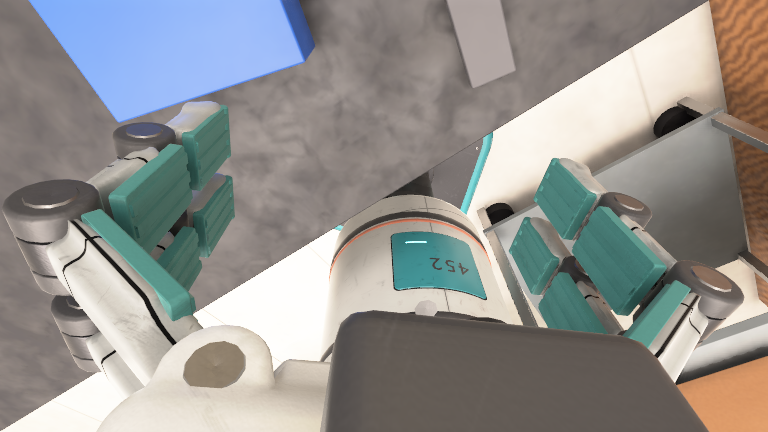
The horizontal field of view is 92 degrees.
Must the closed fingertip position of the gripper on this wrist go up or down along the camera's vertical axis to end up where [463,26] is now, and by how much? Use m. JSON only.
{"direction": "up", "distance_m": 0.142}

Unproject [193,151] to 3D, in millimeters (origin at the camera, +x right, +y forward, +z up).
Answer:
(-56, 109, 19)

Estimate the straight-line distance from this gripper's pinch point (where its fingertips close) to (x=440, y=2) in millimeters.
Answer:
229

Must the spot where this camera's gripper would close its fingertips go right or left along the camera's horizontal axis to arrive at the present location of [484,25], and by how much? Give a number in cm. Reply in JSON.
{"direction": "right", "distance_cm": 8.0}

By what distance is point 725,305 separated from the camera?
0.278ft

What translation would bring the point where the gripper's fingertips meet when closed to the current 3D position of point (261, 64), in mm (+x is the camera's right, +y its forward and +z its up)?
(-90, 122, 99)

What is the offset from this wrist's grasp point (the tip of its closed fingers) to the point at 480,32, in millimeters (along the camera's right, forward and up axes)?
(77, 154, 138)

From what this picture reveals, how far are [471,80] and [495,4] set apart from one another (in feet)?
0.194

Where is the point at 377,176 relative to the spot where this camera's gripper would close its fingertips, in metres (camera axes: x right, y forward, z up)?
(-0.008, 0.244, 0.030)

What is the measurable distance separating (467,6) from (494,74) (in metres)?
0.060

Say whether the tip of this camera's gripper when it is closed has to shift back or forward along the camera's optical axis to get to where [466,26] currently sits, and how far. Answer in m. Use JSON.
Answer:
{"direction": "forward", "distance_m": 0.151}

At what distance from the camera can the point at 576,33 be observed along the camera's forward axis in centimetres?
31.9

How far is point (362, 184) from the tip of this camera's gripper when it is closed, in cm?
25.2

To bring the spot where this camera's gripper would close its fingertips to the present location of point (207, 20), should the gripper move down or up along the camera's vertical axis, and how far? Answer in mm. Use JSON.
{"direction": "up", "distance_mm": 122}

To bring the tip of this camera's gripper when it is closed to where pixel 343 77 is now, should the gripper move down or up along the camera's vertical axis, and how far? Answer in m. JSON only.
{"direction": "up", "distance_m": 0.113}

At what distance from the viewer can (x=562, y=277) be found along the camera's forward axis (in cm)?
12.9

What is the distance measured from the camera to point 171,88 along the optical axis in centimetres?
27.9

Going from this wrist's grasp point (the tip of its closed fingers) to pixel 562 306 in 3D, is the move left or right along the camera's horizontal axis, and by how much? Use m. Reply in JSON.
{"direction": "right", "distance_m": 0.060}

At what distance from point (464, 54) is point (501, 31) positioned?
0.033 m

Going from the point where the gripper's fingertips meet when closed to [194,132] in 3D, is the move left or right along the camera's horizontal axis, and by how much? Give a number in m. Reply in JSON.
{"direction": "left", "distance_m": 0.056}
